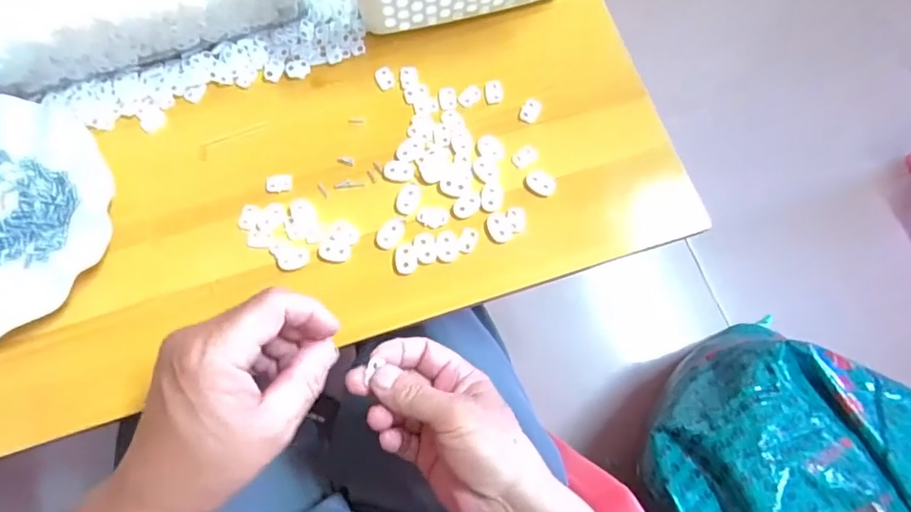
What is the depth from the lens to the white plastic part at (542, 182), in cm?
40.5
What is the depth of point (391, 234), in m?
0.390
